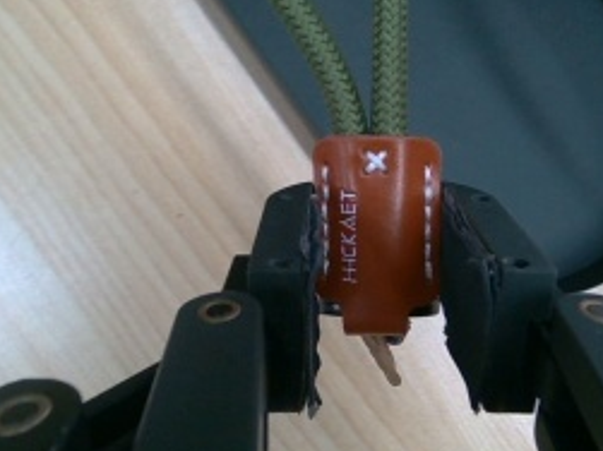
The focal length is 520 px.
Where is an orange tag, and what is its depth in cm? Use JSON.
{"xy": [373, 171], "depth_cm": 9.5}
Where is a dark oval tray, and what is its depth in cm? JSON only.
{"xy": [560, 87], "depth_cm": 24.0}
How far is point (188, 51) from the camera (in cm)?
23.6
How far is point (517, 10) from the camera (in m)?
0.242
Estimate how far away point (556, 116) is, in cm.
23.8
